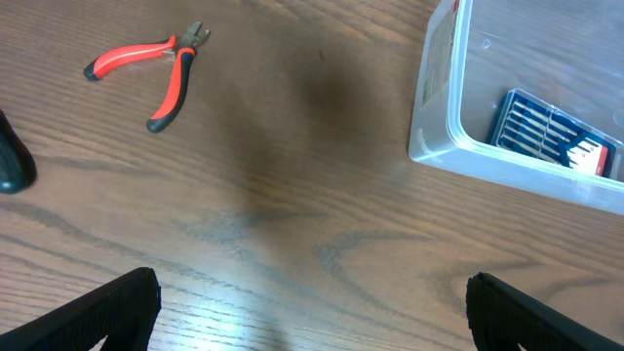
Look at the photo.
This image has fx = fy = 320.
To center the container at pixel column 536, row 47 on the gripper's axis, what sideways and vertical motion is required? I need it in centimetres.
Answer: Move the gripper 24.6 cm to the right and 4.8 cm up.
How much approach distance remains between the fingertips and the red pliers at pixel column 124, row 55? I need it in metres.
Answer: The red pliers at pixel column 124, row 55: 0.221 m.
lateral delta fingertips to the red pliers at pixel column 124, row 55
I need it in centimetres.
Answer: I'd say 16.6 cm to the left.
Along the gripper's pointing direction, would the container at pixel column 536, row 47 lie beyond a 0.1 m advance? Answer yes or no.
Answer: yes
